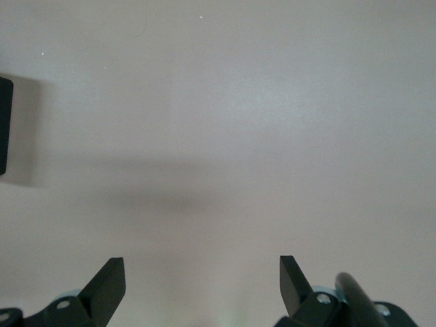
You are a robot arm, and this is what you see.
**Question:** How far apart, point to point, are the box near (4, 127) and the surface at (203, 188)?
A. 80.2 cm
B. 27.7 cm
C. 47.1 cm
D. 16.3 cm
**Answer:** C

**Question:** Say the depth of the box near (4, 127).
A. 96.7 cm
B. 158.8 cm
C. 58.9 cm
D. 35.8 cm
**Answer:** C

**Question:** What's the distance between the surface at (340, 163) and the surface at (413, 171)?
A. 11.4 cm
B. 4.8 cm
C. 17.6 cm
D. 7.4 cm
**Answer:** C

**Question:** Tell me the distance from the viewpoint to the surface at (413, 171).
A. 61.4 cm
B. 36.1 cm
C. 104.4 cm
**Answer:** A

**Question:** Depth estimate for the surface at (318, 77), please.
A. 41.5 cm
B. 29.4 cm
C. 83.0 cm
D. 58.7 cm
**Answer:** D

